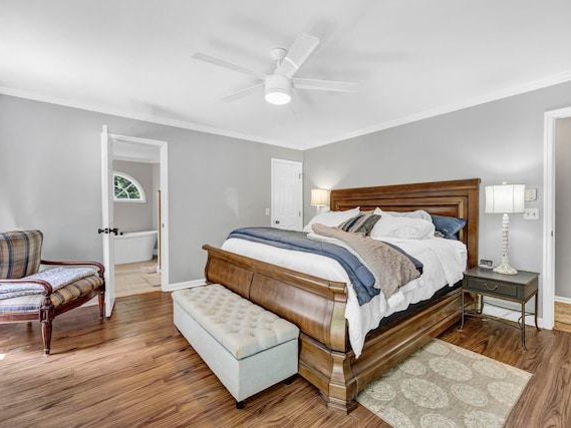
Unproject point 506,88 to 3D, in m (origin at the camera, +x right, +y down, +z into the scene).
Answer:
(2.35, -1.33, 2.81)

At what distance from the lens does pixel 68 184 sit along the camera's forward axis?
3340 millimetres

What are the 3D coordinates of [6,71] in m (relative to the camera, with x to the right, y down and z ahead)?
(-2.64, -1.35, 2.66)

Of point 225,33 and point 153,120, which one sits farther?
point 153,120

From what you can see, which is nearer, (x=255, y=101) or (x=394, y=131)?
(x=255, y=101)

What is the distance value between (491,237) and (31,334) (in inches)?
189

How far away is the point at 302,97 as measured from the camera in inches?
125

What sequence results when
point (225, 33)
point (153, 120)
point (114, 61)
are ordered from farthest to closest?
point (153, 120) > point (114, 61) > point (225, 33)

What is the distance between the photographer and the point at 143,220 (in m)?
6.95

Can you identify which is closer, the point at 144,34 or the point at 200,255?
the point at 144,34

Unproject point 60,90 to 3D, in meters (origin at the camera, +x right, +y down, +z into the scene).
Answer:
(-2.46, -1.35, 3.06)

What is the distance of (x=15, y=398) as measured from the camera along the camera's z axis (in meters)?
1.77

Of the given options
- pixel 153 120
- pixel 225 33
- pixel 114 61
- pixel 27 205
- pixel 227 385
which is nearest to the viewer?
pixel 227 385

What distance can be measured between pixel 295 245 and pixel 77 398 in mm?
1736

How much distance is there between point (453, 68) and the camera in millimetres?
2451

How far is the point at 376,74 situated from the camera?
8.46 ft

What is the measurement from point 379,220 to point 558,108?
6.48 ft

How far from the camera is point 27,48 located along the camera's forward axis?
227 centimetres

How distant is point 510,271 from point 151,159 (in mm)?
7245

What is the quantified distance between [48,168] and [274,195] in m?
3.16

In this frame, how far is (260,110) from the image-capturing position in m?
3.58

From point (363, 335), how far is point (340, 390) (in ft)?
1.14

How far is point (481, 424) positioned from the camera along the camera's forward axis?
4.87 ft
